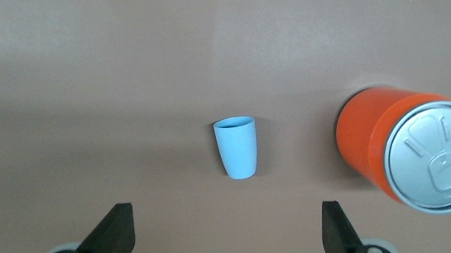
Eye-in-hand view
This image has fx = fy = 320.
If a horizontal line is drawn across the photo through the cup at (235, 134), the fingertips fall below it.
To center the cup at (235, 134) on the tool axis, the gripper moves 1 cm to the left and 7 cm down.
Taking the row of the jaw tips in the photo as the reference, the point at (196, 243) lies below it.
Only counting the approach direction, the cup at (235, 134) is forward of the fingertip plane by 41 cm.
